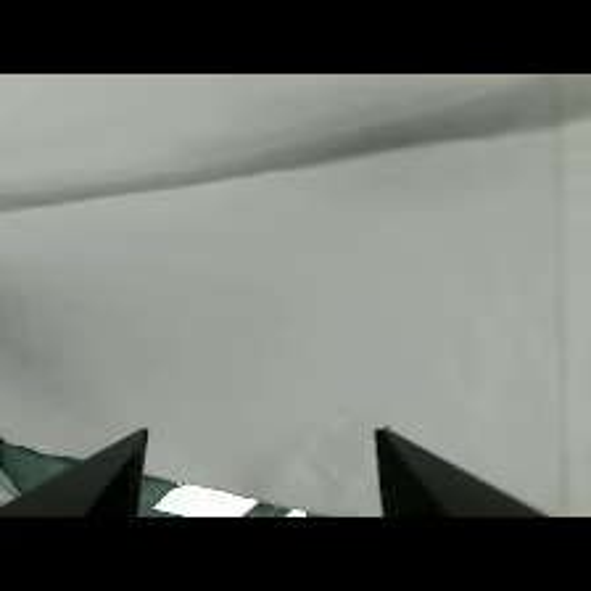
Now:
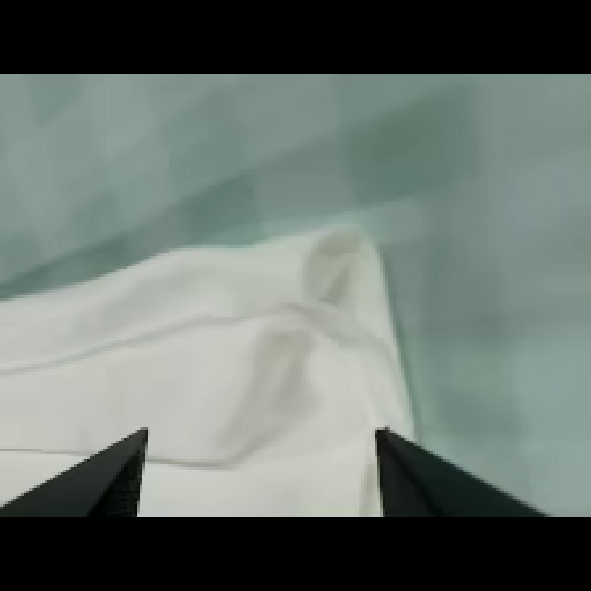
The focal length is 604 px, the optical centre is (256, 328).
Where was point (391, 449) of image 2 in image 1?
on the gripper
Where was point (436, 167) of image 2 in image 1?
out of view
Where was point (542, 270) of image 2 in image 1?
out of view
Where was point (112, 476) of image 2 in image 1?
on the gripper
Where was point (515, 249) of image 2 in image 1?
out of view
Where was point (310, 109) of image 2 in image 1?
out of view
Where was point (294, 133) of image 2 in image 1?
out of view
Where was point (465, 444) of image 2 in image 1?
out of view
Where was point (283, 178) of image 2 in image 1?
out of view
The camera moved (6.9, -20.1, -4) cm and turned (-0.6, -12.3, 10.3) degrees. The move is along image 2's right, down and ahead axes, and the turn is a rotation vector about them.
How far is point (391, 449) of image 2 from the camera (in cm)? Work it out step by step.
Match in image 1: it moves with the camera, so can't triangulate
Estimated depth ≈ 17.8 cm
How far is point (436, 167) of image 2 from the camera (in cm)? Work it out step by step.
Match in image 1: out of view, so can't triangulate
Estimated depth ≈ 17.4 cm
